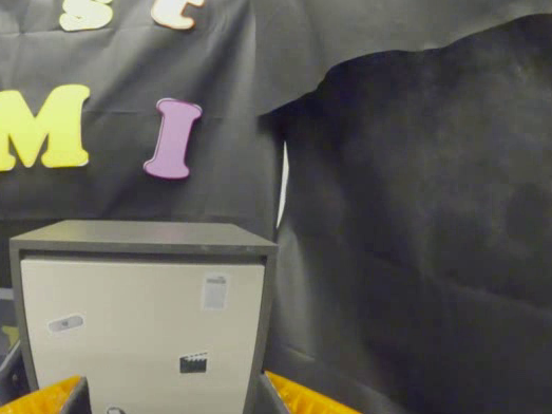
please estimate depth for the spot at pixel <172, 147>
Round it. 106 cm
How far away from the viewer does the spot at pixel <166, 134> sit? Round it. 105 cm
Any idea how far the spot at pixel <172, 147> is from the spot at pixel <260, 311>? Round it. 75 cm
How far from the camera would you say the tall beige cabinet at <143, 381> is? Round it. 45 cm
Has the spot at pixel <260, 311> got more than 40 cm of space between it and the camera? yes
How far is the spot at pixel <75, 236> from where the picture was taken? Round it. 44 cm
